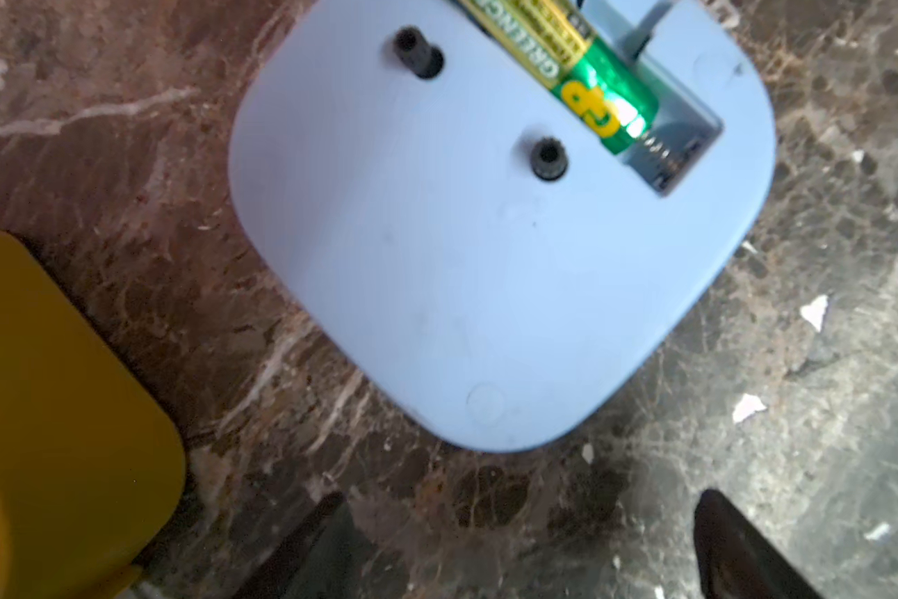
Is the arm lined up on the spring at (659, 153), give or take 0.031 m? No
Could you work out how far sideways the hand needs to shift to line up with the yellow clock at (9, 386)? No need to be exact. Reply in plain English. The off-center distance of the yellow clock at (9, 386) from the gripper centerline is 4 in to the left.
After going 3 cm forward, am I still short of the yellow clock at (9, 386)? No
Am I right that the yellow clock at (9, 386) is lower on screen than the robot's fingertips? No.
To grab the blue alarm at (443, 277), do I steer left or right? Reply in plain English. Relative to my fingers, the blue alarm at (443, 277) is on my left.
